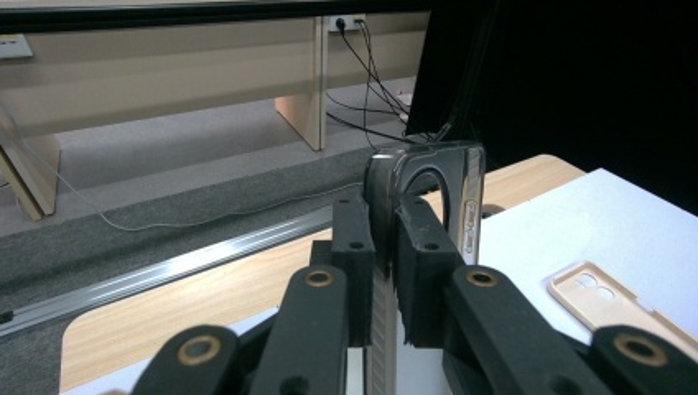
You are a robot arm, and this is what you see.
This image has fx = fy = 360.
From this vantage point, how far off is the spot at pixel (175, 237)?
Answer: 53.8in
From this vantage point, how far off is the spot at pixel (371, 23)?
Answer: 63.3in
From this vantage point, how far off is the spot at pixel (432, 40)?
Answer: 55.2in
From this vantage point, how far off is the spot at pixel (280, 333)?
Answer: 2.2in
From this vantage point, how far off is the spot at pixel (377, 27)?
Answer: 64.3in
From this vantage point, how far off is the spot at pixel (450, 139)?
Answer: 62.2in
